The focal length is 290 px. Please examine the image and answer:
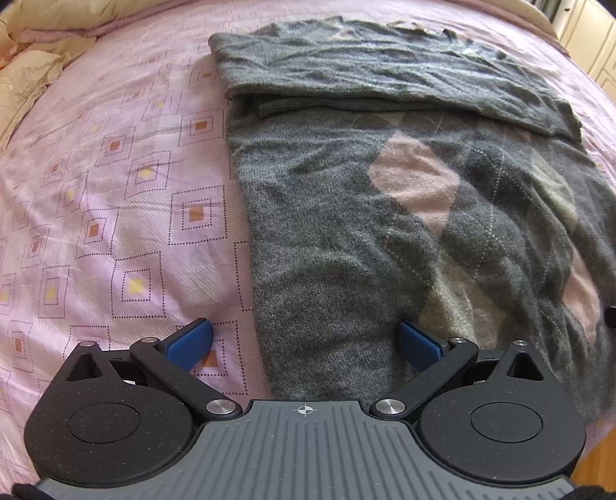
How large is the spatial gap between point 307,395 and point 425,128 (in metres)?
0.199

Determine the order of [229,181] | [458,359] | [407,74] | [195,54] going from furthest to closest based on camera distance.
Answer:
[195,54]
[407,74]
[229,181]
[458,359]

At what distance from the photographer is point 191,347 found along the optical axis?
0.110m

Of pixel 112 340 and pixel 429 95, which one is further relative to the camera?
pixel 429 95

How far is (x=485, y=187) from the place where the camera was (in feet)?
0.557

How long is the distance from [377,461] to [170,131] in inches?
9.59

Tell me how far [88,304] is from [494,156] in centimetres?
30.4

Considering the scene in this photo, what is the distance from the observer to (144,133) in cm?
20.0

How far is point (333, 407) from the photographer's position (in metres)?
0.061

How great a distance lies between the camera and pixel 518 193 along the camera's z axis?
16.3 centimetres

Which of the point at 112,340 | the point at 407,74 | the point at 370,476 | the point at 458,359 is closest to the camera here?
the point at 370,476

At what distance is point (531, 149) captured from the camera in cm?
19.3

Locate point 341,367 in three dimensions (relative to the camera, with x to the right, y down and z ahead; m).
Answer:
(0.017, 0.052, 0.128)

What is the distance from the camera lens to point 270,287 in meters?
0.140

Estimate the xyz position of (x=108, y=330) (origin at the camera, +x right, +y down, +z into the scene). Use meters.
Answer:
(-0.116, 0.044, 0.136)

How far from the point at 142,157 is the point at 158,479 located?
8.58 inches

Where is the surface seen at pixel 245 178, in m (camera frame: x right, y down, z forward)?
(-0.035, -0.046, 0.162)

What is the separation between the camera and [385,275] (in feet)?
0.476

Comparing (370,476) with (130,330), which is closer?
(370,476)

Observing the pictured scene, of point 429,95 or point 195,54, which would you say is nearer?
point 429,95

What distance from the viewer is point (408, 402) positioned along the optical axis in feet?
0.200

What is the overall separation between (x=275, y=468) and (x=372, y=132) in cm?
19.9

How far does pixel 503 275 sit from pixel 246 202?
158mm
